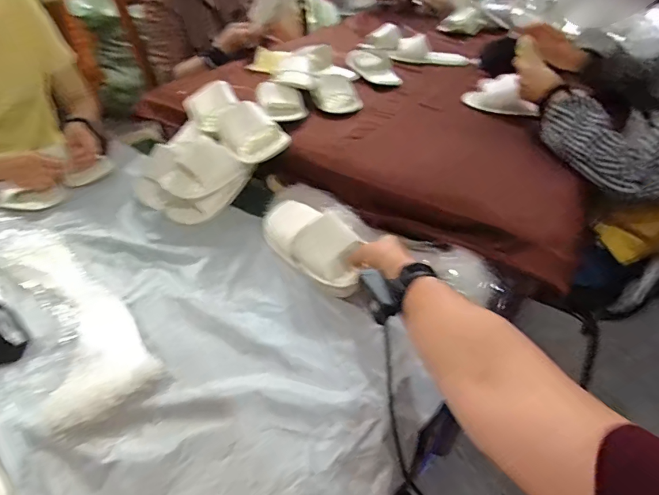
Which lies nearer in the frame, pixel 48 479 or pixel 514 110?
pixel 48 479

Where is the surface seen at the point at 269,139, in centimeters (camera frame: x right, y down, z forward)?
(-11.3, -20.1, 77.6)

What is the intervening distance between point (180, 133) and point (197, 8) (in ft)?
1.854

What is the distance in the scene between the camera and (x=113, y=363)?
535mm

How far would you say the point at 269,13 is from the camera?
1.252 m

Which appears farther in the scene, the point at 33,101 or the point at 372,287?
the point at 33,101

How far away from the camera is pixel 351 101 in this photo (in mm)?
939

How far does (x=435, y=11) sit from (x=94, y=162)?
1332 mm

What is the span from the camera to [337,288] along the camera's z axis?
2.090 ft

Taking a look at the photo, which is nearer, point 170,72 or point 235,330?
point 235,330

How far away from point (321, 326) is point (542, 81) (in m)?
0.664

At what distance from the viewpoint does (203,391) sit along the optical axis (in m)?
0.528

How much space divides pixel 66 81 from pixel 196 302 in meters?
0.760

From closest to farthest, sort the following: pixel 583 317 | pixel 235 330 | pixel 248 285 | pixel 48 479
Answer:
pixel 48 479 → pixel 235 330 → pixel 248 285 → pixel 583 317

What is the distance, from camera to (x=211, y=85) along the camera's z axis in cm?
87.0

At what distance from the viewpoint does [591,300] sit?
3.351ft

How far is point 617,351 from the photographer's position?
1379 millimetres

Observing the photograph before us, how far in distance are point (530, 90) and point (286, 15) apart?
5.056ft

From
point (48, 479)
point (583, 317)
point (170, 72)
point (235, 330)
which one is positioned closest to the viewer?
point (48, 479)

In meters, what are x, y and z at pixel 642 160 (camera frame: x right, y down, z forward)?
(0.521, -0.144, 0.706)

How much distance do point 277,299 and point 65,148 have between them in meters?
0.575

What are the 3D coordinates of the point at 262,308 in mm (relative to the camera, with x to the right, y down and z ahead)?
(-101, 92, 622)

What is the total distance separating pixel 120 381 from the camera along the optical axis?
51.5 centimetres
